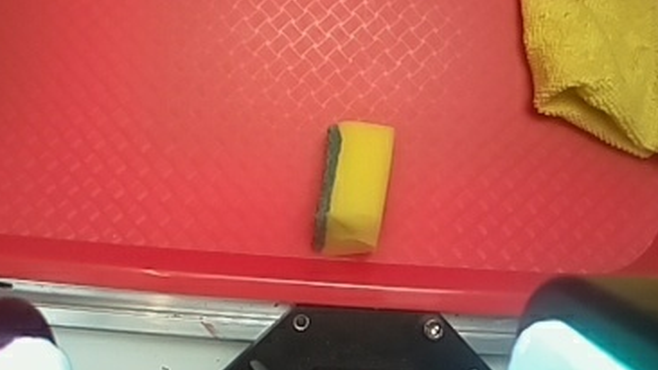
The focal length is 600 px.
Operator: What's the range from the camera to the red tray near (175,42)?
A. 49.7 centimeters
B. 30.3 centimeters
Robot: B.
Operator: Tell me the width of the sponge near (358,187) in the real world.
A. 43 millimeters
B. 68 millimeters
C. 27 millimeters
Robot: C.
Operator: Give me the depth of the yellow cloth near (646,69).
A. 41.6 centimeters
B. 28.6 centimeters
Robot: B.
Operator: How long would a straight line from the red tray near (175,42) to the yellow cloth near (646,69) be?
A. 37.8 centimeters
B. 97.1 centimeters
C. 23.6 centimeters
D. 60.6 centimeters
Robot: C.
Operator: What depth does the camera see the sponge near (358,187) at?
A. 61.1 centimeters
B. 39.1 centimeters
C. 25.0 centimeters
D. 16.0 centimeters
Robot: C.
